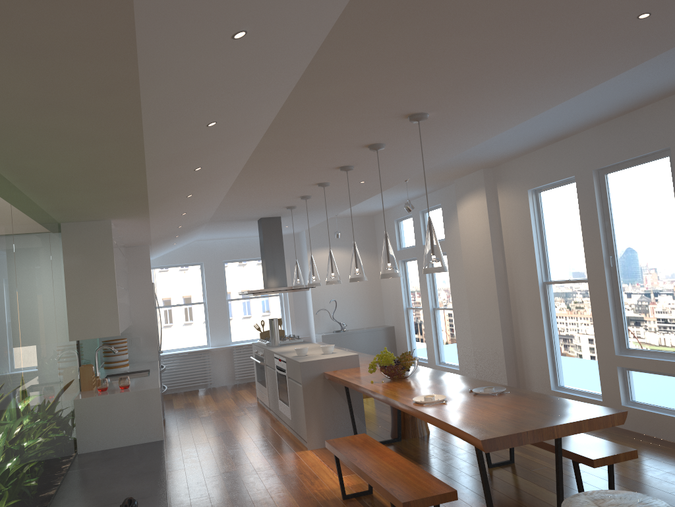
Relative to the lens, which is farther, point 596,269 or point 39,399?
point 596,269

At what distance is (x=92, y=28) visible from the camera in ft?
5.13

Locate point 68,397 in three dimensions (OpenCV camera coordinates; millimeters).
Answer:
(-2119, 1131, 4611)

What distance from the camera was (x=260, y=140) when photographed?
12.8ft

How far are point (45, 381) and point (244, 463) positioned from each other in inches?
85.5

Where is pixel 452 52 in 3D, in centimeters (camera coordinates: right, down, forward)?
(53, -92, 268)

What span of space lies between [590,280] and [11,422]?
477 centimetres

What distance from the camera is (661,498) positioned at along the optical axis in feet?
12.0

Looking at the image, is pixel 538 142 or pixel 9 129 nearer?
pixel 9 129

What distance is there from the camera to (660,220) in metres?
4.76

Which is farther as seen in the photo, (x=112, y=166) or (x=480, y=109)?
(x=480, y=109)

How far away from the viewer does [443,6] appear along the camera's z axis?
7.24 feet

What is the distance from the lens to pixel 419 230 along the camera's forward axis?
884 centimetres

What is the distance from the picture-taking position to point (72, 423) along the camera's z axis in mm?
4663

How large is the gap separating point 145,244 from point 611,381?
5418 millimetres

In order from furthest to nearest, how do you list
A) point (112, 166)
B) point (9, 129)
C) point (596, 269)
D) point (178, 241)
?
point (178, 241), point (596, 269), point (112, 166), point (9, 129)

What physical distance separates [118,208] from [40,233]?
62 centimetres

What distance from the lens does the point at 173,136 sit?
2.84m

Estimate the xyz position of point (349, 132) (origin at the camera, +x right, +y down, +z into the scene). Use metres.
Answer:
(0.08, -0.81, 3.90)

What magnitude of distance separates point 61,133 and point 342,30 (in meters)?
1.25

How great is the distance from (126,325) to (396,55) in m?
4.40

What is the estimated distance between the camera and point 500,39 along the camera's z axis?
258 cm

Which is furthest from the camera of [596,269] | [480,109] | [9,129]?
[596,269]
